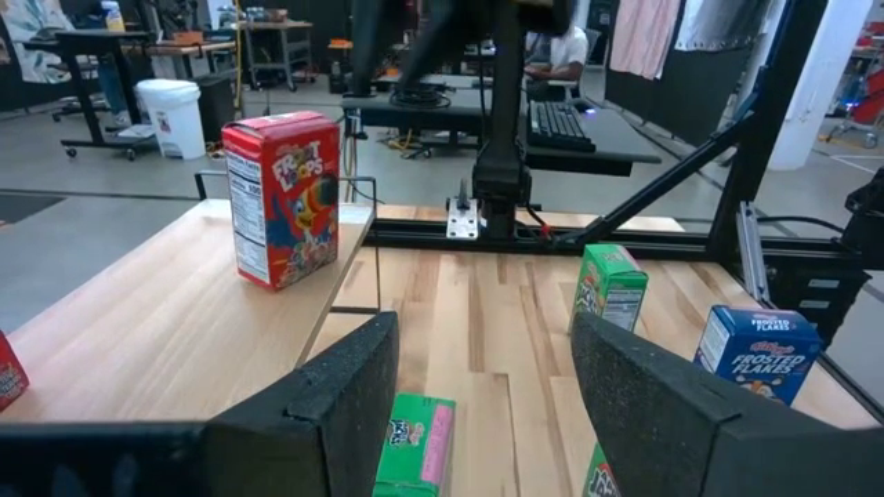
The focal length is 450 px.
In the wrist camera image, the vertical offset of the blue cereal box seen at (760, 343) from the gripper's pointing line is 0.138m down.
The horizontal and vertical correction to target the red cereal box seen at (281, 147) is 0.122m left and 0.020m up.
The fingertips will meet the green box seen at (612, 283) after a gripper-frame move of 0.152m right, 0.123m down and 0.306m forward.
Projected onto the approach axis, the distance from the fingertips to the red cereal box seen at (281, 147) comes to 0.210m.
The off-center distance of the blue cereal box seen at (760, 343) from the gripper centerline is 0.246m right.
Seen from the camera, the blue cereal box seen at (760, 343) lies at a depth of 0.362m.
